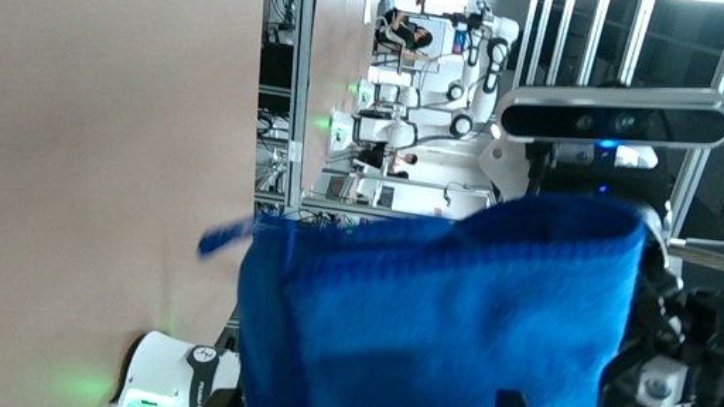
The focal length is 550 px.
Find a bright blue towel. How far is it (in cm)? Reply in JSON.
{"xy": [388, 328], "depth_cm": 14.6}
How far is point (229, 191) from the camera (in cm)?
134.6
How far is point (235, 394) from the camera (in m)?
0.151
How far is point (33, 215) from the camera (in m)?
0.627
